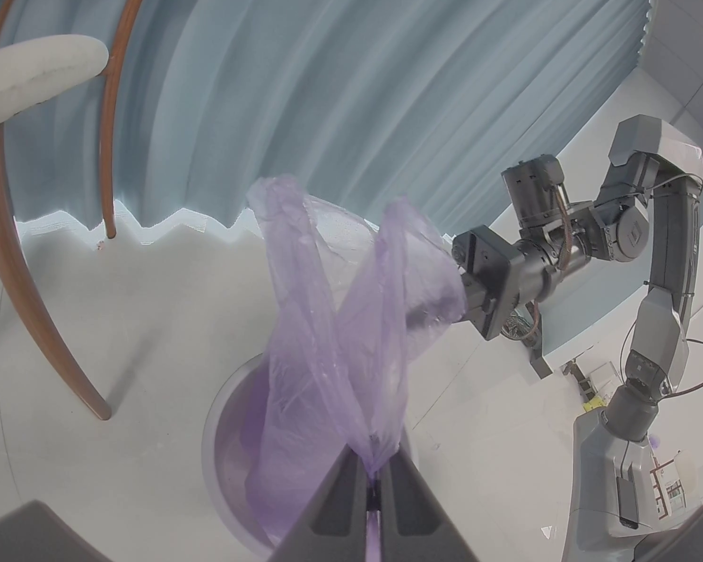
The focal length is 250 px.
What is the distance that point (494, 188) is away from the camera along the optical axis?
166.9 centimetres

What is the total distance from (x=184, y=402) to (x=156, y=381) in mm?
63

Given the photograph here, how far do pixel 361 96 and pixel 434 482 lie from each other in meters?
1.070

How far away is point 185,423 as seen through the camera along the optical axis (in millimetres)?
318

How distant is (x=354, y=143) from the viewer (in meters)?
0.747

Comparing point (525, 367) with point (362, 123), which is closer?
point (362, 123)

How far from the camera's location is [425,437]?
1.762 ft

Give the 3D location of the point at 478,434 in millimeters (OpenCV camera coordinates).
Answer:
(411, 488, 634)

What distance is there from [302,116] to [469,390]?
1.008 m

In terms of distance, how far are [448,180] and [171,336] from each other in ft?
4.516

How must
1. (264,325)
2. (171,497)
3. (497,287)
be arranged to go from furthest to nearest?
1. (264,325)
2. (171,497)
3. (497,287)

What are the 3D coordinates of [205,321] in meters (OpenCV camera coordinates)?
(-0.307, 0.078, 0.468)

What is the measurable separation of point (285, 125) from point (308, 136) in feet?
0.232

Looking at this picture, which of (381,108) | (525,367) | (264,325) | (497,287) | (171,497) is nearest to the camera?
(497,287)

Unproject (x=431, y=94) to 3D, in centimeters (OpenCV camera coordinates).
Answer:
(26.8, -66.5, 73.3)

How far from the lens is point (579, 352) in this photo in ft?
3.606

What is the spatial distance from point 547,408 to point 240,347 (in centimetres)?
157.1

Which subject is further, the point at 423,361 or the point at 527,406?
the point at 527,406

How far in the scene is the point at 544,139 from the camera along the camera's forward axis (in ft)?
4.583

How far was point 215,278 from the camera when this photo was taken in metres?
0.559

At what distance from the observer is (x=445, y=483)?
45.8 cm

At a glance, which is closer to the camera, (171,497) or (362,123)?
(171,497)

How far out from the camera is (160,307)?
16.93 inches
